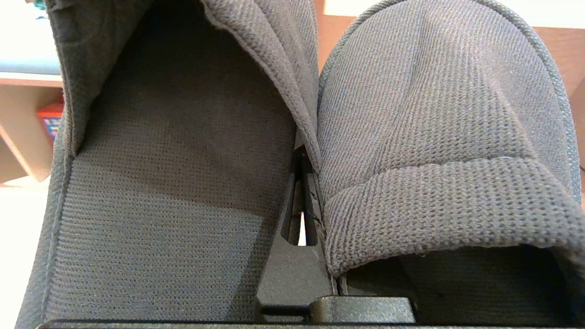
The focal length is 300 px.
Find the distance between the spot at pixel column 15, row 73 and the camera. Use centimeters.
70.9 centimeters
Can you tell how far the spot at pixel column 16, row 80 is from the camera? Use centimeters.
71.7 centimeters
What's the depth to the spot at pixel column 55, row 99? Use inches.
35.8 inches
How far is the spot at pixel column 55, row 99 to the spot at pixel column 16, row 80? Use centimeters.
20.3 centimeters
